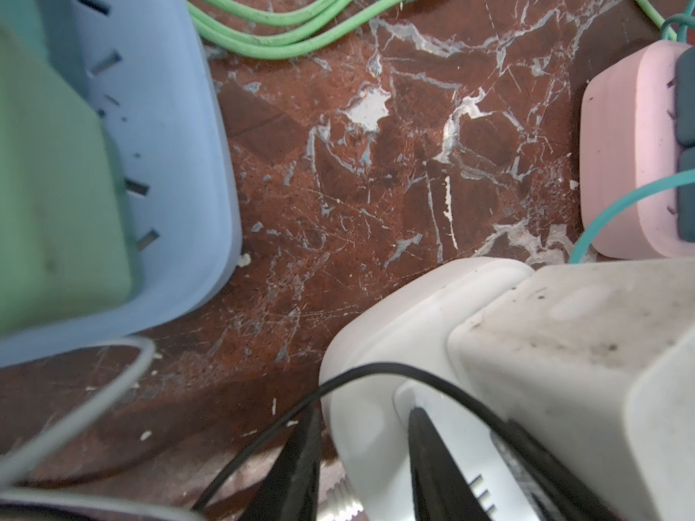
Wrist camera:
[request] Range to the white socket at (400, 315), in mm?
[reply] Approximately 97 mm.
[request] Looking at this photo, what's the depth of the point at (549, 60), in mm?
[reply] 147 mm or so.
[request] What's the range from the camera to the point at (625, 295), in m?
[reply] Close to 0.063 m.
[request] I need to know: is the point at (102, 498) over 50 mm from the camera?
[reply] Yes.
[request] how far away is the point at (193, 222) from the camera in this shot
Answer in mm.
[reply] It's about 81 mm away.
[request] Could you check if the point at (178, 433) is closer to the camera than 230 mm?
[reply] Yes.
